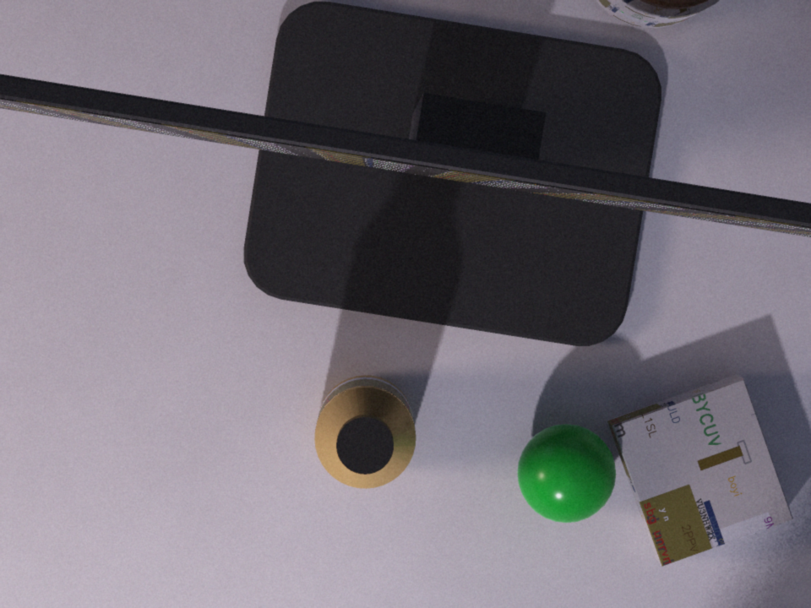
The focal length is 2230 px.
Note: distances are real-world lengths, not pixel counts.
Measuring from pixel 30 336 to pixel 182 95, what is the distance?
6.38 inches

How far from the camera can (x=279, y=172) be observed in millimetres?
1258

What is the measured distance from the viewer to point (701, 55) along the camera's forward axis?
1268 mm

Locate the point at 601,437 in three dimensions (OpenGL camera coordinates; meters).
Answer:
(0.112, -0.076, -1.278)

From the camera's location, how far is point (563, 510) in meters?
1.23

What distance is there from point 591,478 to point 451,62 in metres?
0.25

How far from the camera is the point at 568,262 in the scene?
49.71 inches

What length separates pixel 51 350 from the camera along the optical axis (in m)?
1.27

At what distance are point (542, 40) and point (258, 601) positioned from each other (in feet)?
1.18

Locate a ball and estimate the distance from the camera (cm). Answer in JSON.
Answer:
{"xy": [566, 473], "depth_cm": 122.4}

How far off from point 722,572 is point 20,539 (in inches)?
15.86

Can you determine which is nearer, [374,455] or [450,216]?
[374,455]

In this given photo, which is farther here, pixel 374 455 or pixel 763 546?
pixel 763 546

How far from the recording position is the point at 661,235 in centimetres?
127.3

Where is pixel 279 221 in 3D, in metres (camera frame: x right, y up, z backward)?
(-0.071, 0.046, -1.259)

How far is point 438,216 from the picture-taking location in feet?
4.13

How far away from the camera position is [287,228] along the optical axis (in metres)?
1.26

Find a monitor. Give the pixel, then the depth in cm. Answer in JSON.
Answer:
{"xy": [434, 221], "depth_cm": 126.0}
